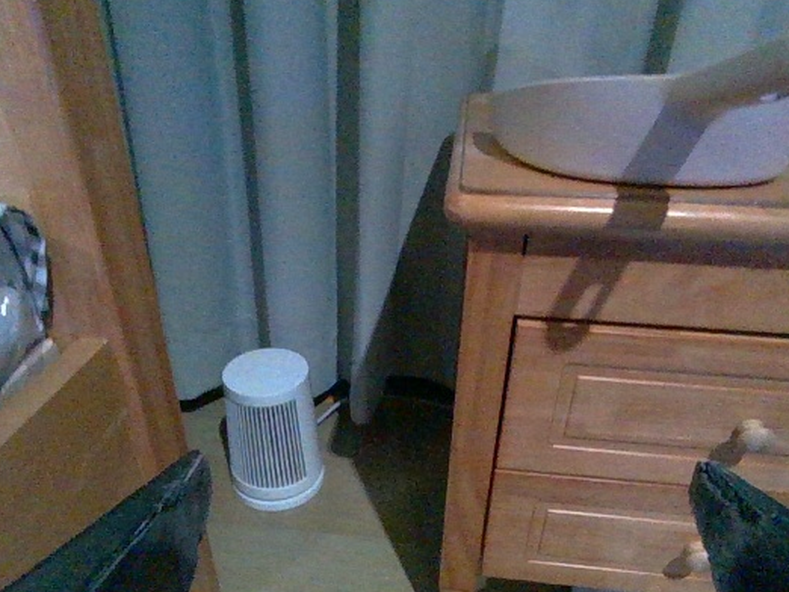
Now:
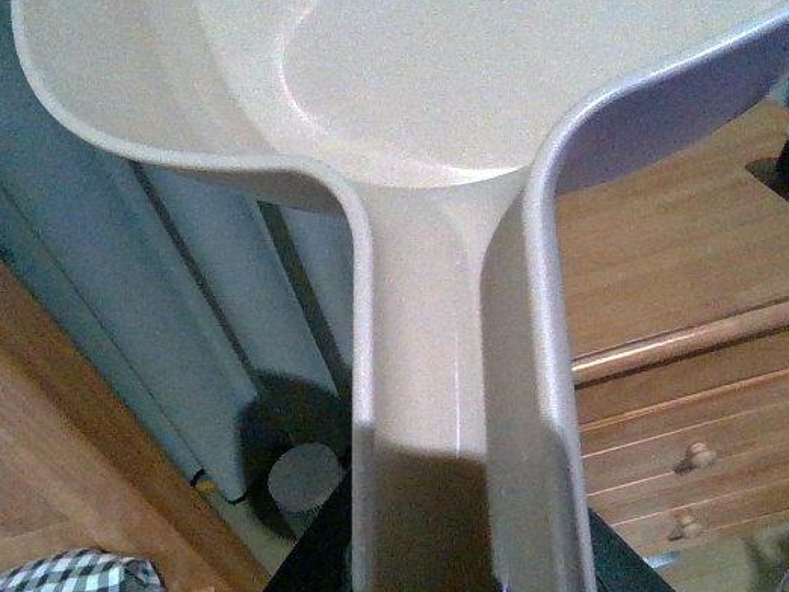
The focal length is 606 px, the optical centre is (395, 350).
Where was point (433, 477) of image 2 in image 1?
moved
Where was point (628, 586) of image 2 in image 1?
on the gripper
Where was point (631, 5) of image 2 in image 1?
out of view
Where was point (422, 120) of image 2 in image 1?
out of view
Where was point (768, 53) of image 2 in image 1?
out of view
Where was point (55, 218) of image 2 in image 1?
[146, 71]
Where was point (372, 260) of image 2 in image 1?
moved
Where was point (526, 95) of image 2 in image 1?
out of view
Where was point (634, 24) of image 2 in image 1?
out of view
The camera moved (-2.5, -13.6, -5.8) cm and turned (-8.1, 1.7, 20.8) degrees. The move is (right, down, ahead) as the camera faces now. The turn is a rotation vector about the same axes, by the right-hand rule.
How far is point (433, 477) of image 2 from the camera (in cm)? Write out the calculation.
Match in image 1: it moved, so can't triangulate
Depth ≈ 8.6 cm
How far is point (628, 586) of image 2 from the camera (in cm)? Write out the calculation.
Match in image 1: it moves with the camera, so can't triangulate
Depth ≈ 7.2 cm
